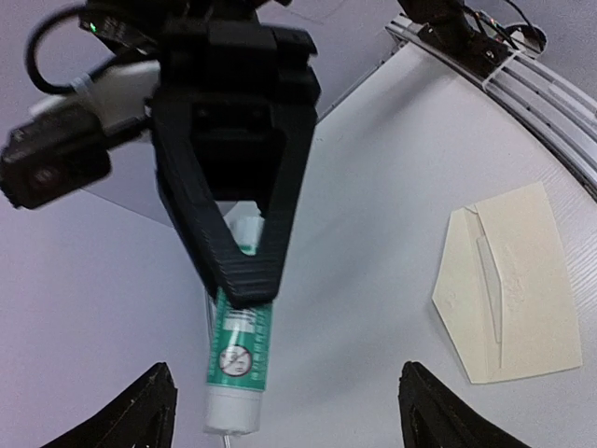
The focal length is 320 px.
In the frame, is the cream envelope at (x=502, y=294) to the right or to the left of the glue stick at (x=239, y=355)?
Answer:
Right
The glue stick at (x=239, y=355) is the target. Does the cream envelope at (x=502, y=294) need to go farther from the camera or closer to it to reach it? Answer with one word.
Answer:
Closer
